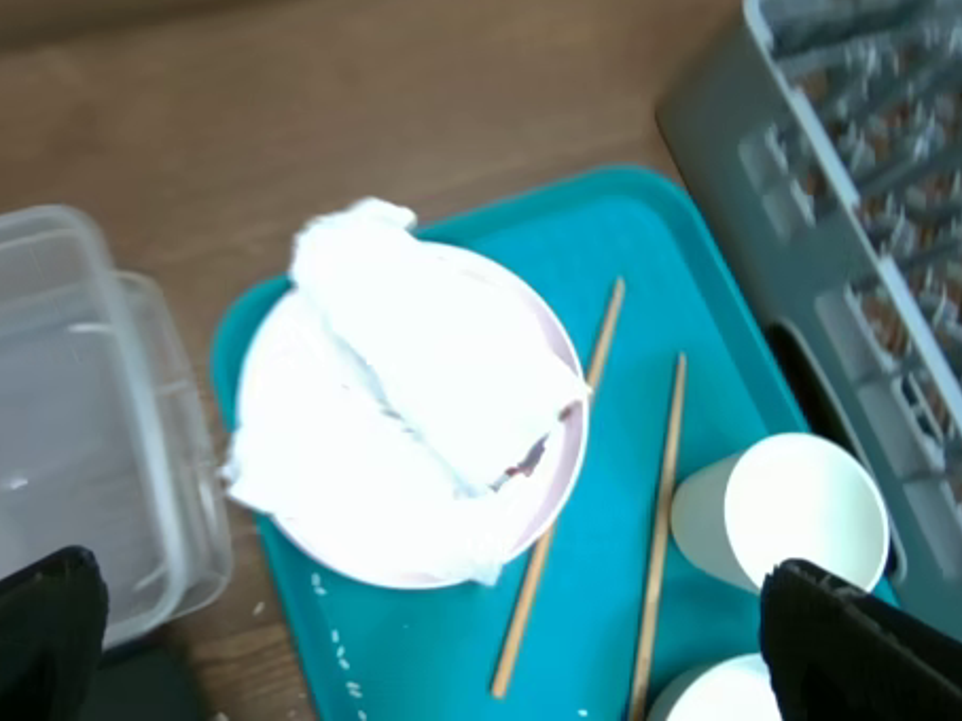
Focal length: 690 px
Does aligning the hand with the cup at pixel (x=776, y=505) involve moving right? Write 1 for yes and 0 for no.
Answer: 1
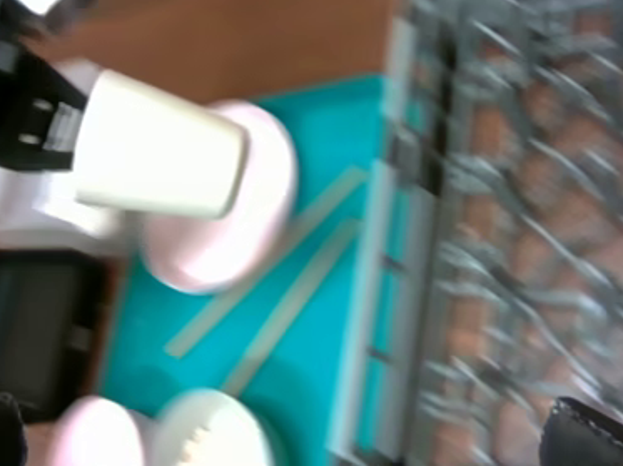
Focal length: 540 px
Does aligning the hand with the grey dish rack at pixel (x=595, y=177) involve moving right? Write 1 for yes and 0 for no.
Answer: 1
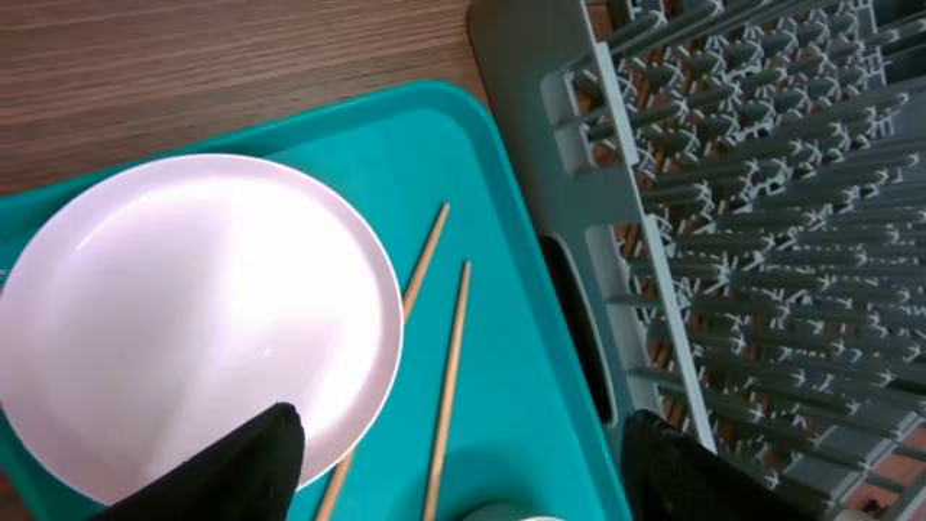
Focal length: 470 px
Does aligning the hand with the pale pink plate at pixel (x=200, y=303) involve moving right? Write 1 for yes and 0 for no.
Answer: 0
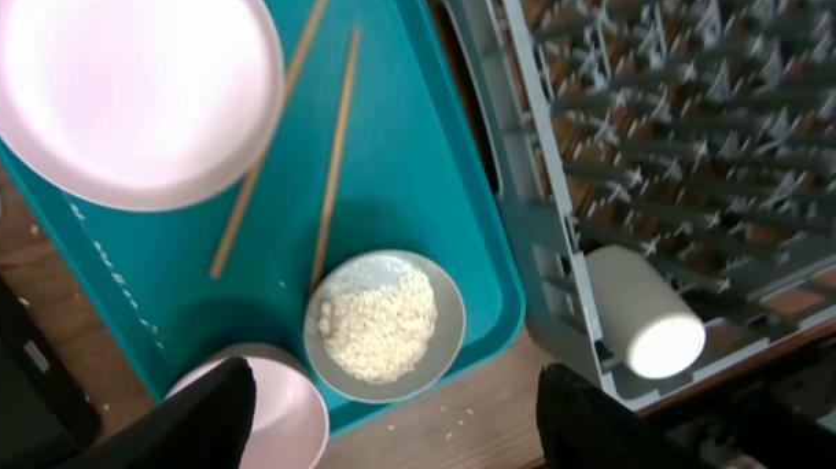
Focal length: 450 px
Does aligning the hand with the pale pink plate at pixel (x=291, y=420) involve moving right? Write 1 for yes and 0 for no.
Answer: 0
